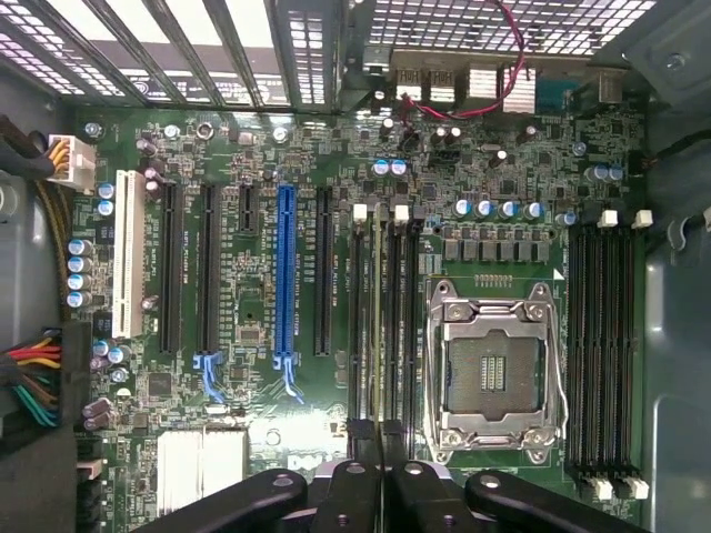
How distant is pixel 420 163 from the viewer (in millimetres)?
248

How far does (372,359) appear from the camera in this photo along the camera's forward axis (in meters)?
0.241

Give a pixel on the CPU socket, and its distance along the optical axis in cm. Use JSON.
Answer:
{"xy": [493, 373], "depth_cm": 24.6}

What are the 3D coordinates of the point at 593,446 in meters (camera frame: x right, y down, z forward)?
(0.137, 0.100, 0.248)

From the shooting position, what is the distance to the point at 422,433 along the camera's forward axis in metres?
0.245

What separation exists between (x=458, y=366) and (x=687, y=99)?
17.0 centimetres

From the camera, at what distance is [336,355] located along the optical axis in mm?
243

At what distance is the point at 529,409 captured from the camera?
0.810ft

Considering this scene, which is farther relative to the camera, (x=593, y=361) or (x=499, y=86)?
(x=593, y=361)

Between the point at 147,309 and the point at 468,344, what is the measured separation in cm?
17.5

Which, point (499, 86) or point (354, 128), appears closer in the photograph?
point (499, 86)

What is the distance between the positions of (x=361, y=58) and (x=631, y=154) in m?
0.169

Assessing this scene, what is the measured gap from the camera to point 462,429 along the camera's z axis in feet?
0.795

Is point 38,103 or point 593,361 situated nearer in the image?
point 38,103

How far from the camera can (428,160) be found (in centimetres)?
24.7

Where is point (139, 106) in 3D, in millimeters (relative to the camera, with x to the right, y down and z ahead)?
(-118, -91, 238)

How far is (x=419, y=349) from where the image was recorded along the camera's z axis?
24.5cm

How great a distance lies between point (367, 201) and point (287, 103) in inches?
2.66

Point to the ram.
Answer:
[377,323]
